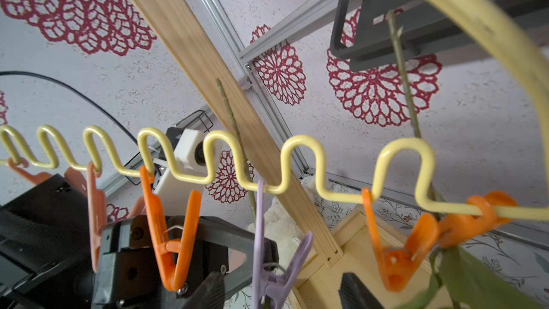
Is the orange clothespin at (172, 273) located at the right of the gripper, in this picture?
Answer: no
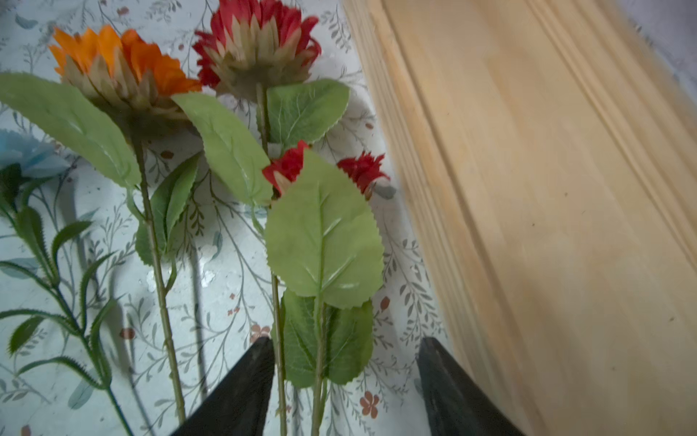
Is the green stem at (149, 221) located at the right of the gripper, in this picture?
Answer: no
